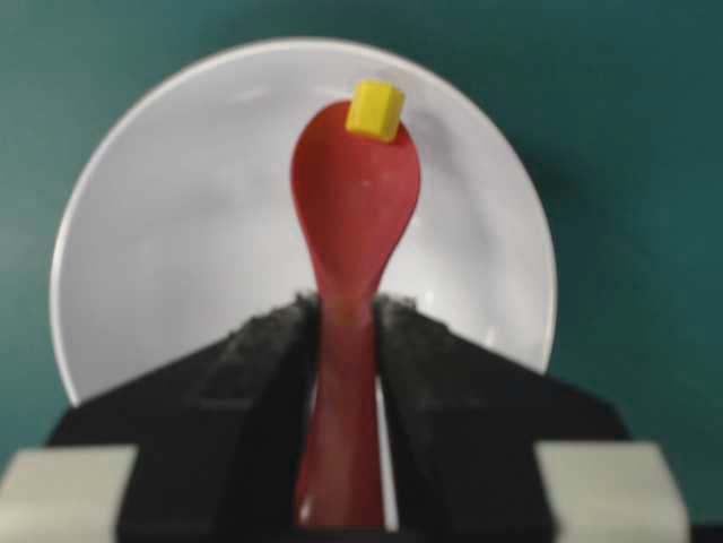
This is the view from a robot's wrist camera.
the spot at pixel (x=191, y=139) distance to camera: 25.3 cm
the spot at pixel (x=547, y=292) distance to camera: 22.6 cm
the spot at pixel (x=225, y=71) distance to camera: 23.3 cm
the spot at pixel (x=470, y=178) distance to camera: 24.5 cm
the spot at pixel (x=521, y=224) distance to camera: 23.3 cm
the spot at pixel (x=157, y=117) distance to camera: 23.6 cm
